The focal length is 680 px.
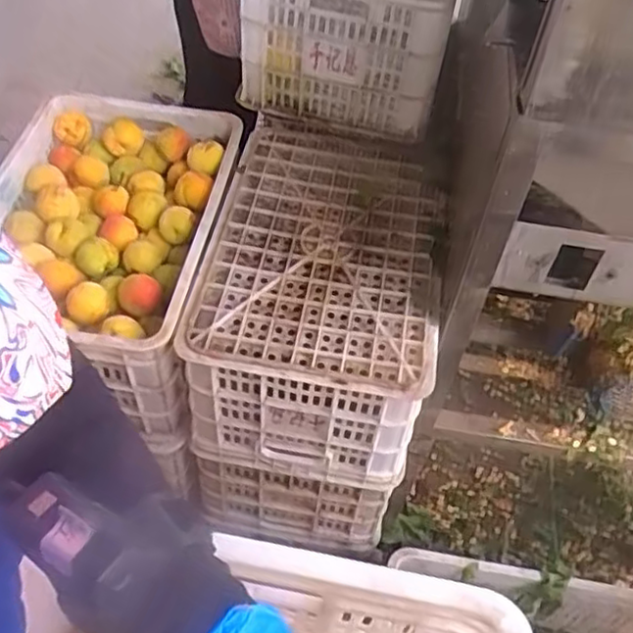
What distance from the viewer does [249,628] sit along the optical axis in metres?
0.28

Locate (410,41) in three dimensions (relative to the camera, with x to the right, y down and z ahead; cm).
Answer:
(14.8, -43.4, 106.6)

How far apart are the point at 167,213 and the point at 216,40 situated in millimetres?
389

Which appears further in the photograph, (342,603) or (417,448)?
(417,448)

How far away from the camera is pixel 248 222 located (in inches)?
41.04

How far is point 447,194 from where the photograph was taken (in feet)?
3.53

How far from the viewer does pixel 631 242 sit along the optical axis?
81.9cm

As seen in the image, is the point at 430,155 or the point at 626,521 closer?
the point at 430,155

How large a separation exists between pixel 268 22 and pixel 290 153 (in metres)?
0.21

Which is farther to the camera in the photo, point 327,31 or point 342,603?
point 327,31

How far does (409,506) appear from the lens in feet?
5.02

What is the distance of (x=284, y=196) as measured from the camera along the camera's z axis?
3.516 feet

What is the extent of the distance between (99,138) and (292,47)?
0.39 metres

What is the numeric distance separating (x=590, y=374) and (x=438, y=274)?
321mm

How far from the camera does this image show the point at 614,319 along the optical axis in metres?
1.09

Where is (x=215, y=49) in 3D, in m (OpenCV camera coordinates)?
(-0.190, -0.501, 1.266)

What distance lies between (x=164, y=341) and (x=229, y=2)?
25.65 inches

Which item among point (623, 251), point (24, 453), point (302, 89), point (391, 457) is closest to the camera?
point (24, 453)

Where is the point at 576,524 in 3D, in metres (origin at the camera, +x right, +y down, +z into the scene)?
(0.571, 0.457, 1.493)

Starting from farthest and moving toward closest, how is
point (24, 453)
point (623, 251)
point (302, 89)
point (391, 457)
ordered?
1. point (302, 89)
2. point (391, 457)
3. point (623, 251)
4. point (24, 453)

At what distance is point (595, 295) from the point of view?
0.90 m

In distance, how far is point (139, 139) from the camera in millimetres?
1211

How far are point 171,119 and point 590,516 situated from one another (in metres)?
1.20
